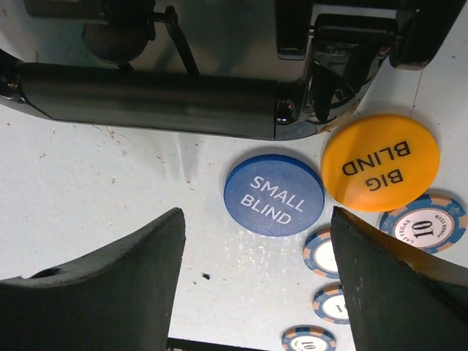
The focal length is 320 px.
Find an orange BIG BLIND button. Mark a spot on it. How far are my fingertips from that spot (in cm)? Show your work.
Where the fingertips would meet: at (257, 213), depth ~ 14.9 cm
Orange BIG BLIND button: at (379, 167), depth ~ 13.5 cm
Forward = object depth - fingertip depth = 13.5 - 14.9 = -1.4 cm
Right of the fingertips ~ 5.3 cm
Down from the fingertips ~ -2.1 cm
Distance = sqrt(forward**2 + right**2 + down**2) = sqrt((-1.4)**2 + 5.3**2 + (-2.1)**2) = 5.9 cm
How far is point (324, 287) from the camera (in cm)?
19.3
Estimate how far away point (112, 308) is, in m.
0.075
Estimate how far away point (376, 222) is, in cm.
15.8
